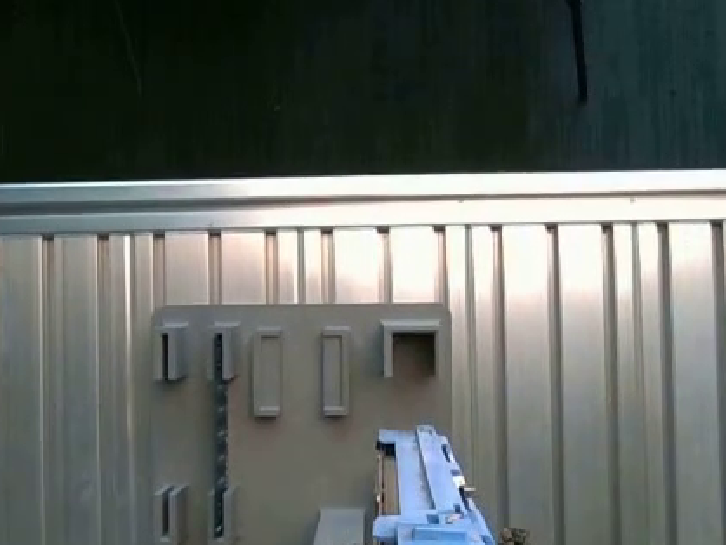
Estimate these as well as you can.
Give a pixel on a ribbed metal desk, and its distance along the optical axis in centimetres.

700,417, 47.3 centimetres

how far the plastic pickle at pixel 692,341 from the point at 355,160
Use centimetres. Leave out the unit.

not found

Between the point at 146,32 and the point at 231,4, what's the distance, in centimetres? Leave out the unit.

17.0

How far is the grey fixture plate at pixel 292,469 from me, looking through this camera, in centimetres? Leave out the unit.

47.0

